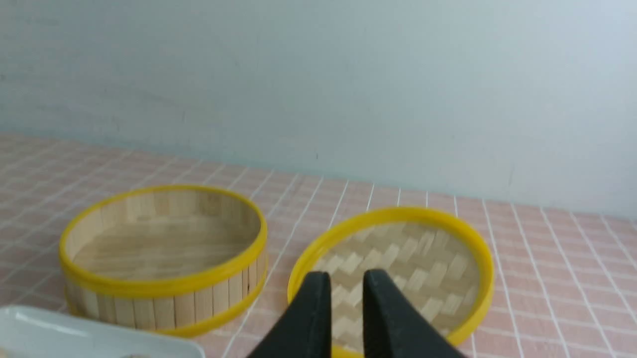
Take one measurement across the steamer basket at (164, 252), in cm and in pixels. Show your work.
Physical size: about 21.7 cm
Edges: (60, 248), (266, 268)
Size in the image = sqrt((266 - 60)^2 + (268 - 248)^2) = 207 px
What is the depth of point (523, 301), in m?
0.539
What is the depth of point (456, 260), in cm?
50.5
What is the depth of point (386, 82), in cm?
74.7
